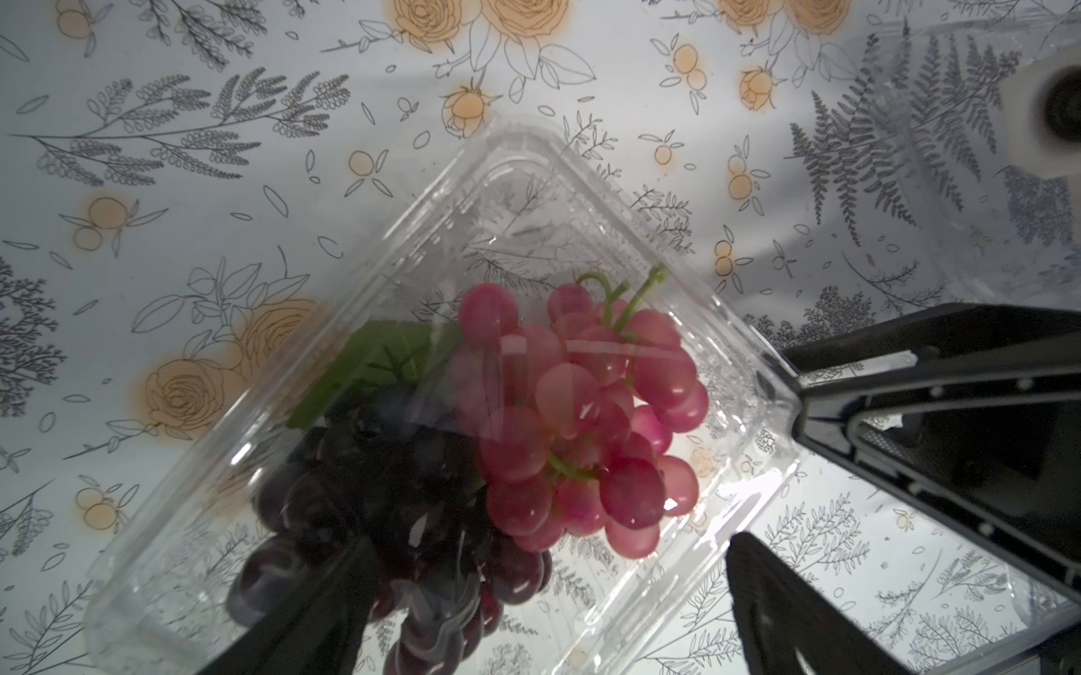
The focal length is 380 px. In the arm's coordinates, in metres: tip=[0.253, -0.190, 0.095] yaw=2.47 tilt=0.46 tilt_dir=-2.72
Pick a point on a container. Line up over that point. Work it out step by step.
Container: at (516, 221)
Where the gripper would land: (506, 441)
Offset right in the image ≈ 0.004 m
Offset up in the image ≈ 0.093 m
Image right, in the arm's axes = (cos(yaw), sin(yaw)) = (cos(2.47), sin(2.47)) = (-0.783, 0.622)
Image up, in the arm's axes = (-sin(yaw), cos(yaw)) = (-0.622, -0.783)
Move = offset right * image right + offset up * image up = 0.004 * (-0.783, 0.622) + 0.093 * (-0.622, -0.783) = (-0.061, -0.070) m
Goal = tip + move = (0.253, -0.190) + (-0.061, -0.070) = (0.192, -0.260) m
Length of the move = sqrt((-0.061)^2 + (-0.070)^2) = 0.093 m
Already lined up (within 0.02 m)? 0.093 >= 0.02, so no
